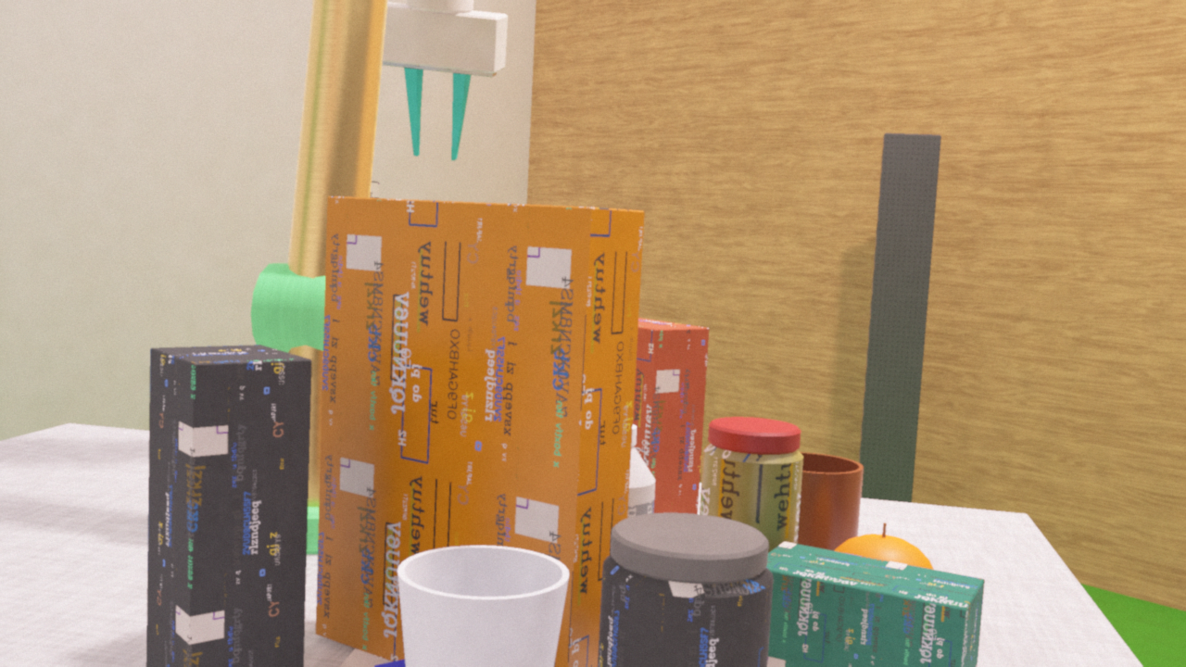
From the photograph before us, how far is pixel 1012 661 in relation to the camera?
0.759 meters

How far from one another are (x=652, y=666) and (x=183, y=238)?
11.650ft

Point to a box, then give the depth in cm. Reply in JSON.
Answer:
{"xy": [473, 399], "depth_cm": 64.9}

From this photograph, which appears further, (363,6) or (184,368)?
(363,6)

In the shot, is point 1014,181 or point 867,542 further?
point 1014,181

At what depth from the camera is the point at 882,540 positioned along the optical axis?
2.519ft

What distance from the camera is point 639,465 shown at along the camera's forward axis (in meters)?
0.823

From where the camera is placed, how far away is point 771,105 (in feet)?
12.598

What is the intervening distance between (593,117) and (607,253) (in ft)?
12.965

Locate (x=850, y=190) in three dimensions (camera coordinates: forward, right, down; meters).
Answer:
(3.623, 0.836, -0.465)

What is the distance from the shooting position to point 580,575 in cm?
62.2

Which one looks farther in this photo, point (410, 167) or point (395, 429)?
point (410, 167)

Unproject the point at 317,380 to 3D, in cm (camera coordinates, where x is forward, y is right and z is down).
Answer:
(91.9, -22.7, 3.9)

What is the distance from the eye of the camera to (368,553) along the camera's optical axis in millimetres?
704

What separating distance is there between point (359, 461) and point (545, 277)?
18.7 cm

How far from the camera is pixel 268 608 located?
62.0cm

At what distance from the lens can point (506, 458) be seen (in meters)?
0.638

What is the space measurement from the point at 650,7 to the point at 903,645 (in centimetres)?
385.3
